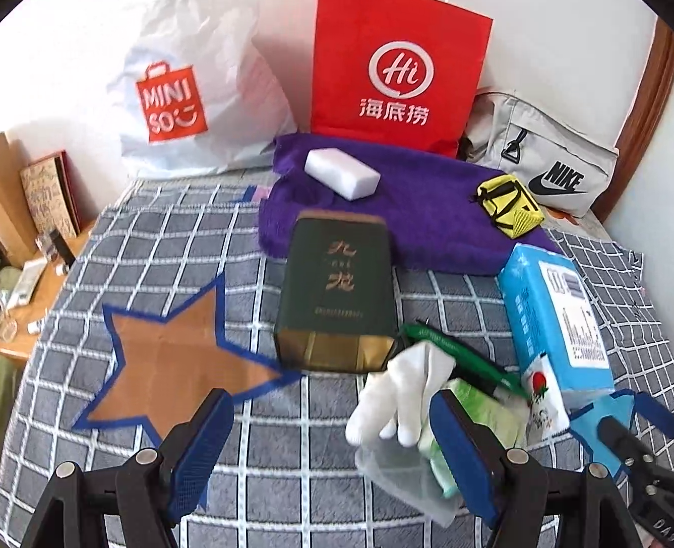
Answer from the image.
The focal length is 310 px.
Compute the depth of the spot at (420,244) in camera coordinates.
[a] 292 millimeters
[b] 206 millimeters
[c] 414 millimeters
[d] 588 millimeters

a

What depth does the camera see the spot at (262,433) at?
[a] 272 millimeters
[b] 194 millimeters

b

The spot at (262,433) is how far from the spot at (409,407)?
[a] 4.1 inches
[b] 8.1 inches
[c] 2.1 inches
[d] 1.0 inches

a

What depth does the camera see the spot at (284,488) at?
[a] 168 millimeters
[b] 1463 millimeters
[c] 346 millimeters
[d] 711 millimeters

a

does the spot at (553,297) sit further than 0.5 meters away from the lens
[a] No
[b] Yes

a

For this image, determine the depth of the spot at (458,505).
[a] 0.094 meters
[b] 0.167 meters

b

